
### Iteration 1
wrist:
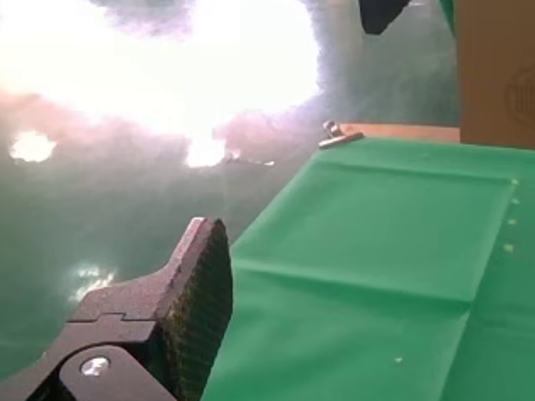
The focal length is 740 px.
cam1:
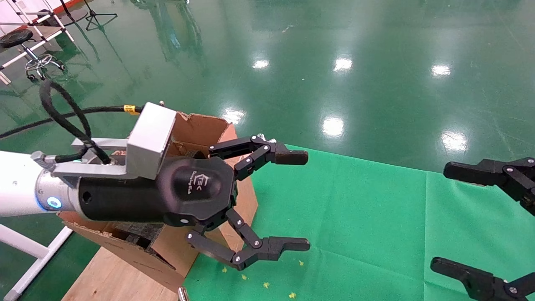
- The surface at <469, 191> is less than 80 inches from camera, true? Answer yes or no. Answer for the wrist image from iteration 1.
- Yes
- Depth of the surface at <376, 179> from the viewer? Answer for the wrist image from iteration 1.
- 39.7 inches

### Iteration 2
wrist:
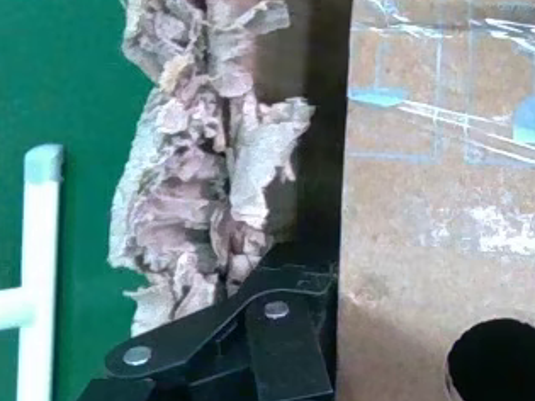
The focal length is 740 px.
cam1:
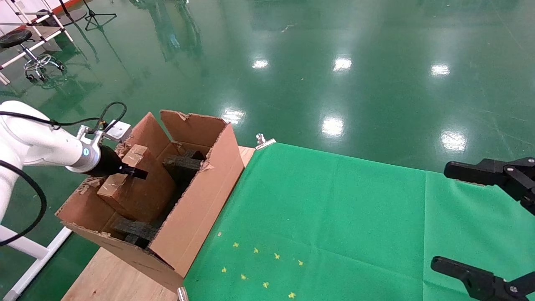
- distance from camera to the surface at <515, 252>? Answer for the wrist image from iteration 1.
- 33.5 inches
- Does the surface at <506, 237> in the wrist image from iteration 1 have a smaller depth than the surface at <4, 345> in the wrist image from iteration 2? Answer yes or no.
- No
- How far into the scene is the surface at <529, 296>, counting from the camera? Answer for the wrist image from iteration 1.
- 30.9 inches
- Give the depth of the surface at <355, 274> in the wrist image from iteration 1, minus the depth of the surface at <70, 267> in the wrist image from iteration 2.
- 16.3 inches
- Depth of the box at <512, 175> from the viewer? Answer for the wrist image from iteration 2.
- 4.9 inches
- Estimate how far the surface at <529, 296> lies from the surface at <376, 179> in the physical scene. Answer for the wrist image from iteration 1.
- 11.7 inches
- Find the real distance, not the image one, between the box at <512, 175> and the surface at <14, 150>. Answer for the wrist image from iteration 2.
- 14.4 inches
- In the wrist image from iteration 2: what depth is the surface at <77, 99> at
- 16.3 inches
